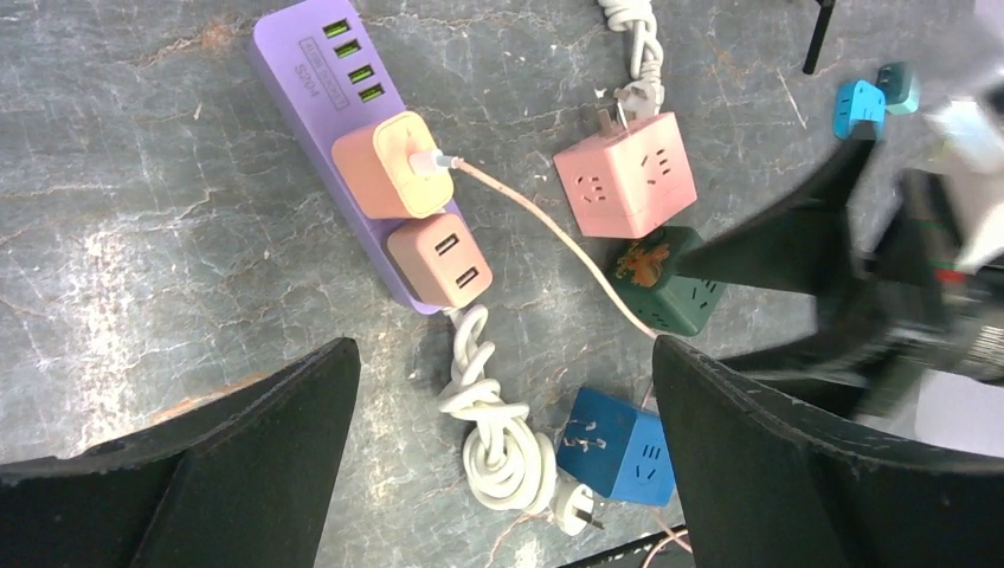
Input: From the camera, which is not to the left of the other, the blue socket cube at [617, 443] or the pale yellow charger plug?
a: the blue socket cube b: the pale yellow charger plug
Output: a
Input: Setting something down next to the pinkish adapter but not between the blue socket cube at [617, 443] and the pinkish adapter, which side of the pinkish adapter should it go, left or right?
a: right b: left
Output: b
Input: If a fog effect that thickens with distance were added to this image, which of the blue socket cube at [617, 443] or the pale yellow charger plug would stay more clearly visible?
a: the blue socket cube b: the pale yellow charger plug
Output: b
